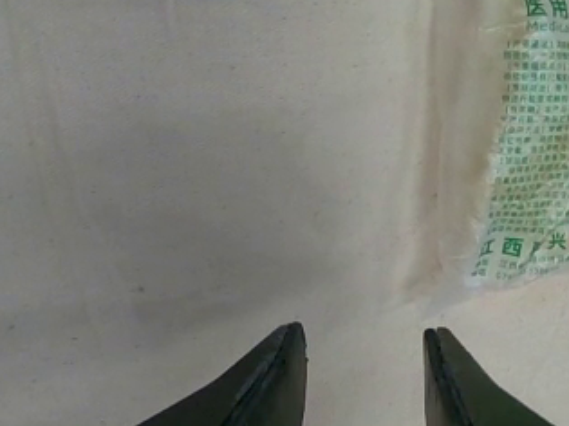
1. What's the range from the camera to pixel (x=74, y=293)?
Depth: 16.5 cm.
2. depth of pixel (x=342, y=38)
Depth: 16.7 cm.
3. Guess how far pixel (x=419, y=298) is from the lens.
Estimated at 19.4 cm.
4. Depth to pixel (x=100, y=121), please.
Its depth is about 15.7 cm.
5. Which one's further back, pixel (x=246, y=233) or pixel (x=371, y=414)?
Pixel (x=371, y=414) is more distant.
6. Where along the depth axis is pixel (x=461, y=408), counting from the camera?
Depth: 9.2 cm.
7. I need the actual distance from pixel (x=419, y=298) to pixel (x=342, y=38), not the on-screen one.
Close to 7.3 cm.
